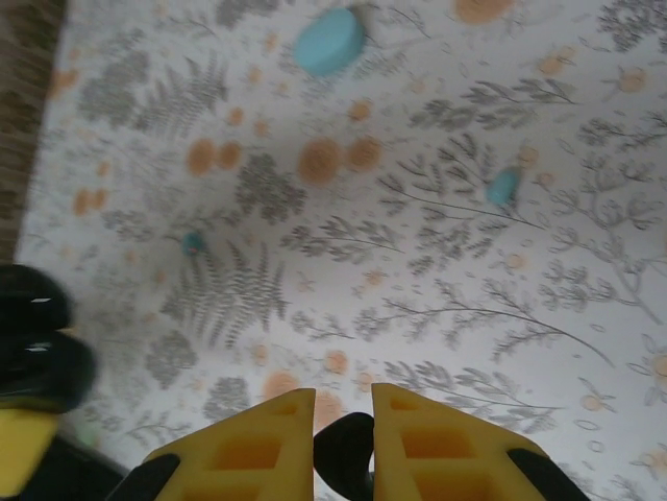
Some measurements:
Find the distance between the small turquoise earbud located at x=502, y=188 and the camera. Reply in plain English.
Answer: The small turquoise earbud located at x=502, y=188 sits 10 in from the camera.
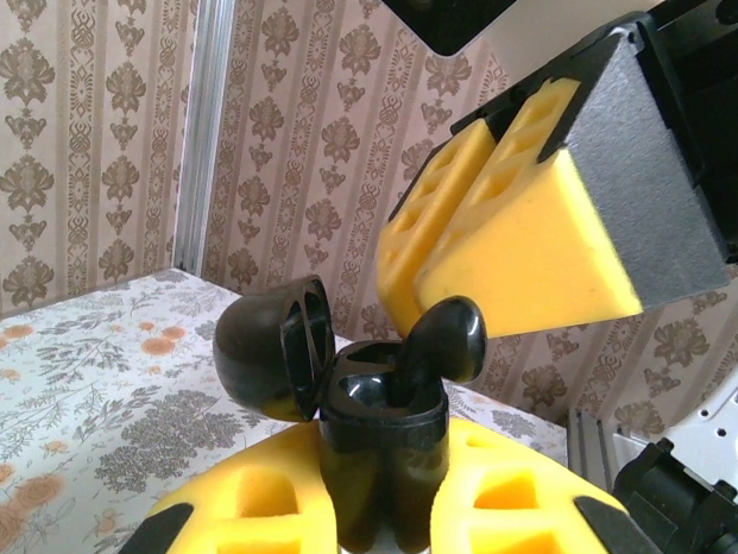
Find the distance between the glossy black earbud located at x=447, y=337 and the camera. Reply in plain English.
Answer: The glossy black earbud located at x=447, y=337 sits 3 in from the camera.
